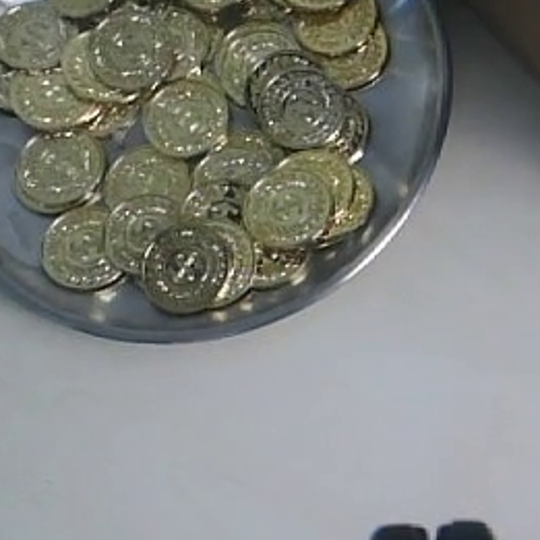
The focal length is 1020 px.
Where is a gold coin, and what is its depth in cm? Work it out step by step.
Location: (187, 114)
Edge pixels: (143, 118), (228, 118)
Size in the image = 228 - 143 = 85 px
Physical size: about 3.3 cm
Distance = focal length * physical size / size in the image = 1020 * 3.3 / 85 = 39.6 cm
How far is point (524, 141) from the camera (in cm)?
38.7
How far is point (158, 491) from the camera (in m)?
0.360
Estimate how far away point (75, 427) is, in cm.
36.9
